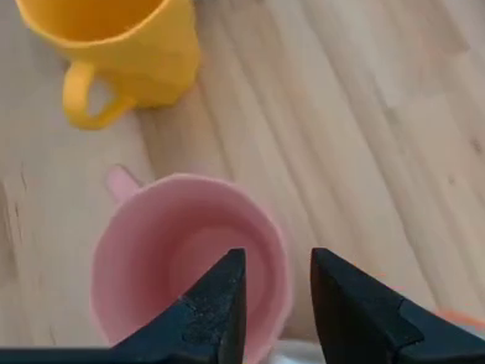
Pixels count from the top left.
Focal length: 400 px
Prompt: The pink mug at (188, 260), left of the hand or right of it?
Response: left

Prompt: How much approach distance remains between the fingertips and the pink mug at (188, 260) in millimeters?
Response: approximately 132 mm

